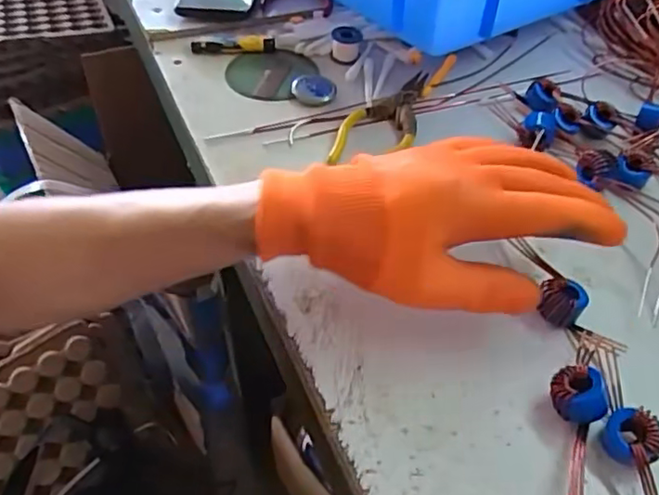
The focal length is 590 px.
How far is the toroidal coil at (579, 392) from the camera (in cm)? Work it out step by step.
Endpoints: (579, 365), (579, 426)
Physical size ~ 3.4 cm
Apparent size = 426 - 365 = 61 px
Depth = focal length * physical size / apparent size = 590 * 3.4 / 61 = 32.9 cm
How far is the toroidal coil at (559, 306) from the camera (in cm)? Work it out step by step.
Endpoints: (561, 276), (561, 329)
Physical size ~ 3.3 cm
Apparent size = 329 - 276 = 53 px
Depth = focal length * physical size / apparent size = 590 * 3.3 / 53 = 36.7 cm
